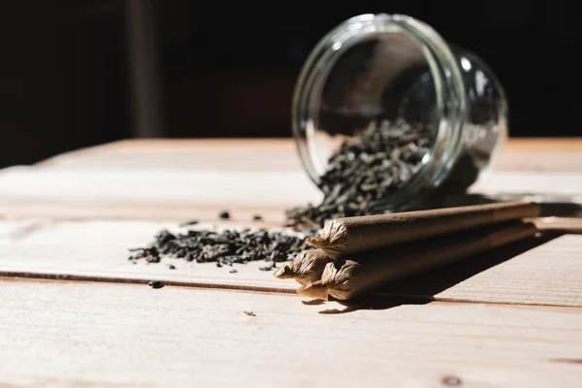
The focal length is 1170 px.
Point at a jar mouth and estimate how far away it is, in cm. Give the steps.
Location: (441, 85)
Endpoints: (307, 58), (461, 140)
Size in the image = √((461 - 307)² + (140 - 58)²) = 174 px
Actual size ≈ 7.5 cm
Depth = focal length · actual size / size in the image = 1170 · 7.5 / 174 = 50.4 cm
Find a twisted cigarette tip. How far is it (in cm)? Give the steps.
Location: (305, 267)
Endpoints: (276, 277), (329, 257)
Size in the image = √((329 - 276)² + (277 - 257)²) = 57 px
Actual size ≈ 1.8 cm
Depth = focal length · actual size / size in the image = 1170 · 1.8 / 57 = 36.9 cm
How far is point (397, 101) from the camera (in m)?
0.56
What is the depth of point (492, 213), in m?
0.45
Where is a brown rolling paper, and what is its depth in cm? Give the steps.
Location: (406, 260)
Endpoints: (298, 291), (534, 227)
Size in the image = √((534 - 298)² + (291 - 227)²) = 245 px
Actual size ≈ 8.4 cm
Depth = focal length · actual size / size in the image = 1170 · 8.4 / 245 = 40.1 cm
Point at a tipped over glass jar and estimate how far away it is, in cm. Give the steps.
Location: (395, 115)
Endpoints: (292, 117), (505, 113)
Size in the image = √((505 - 292)² + (117 - 113)²) = 213 px
Actual size ≈ 9.9 cm
Depth = focal length · actual size / size in the image = 1170 · 9.9 / 213 = 54.4 cm
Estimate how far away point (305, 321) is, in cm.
37.2
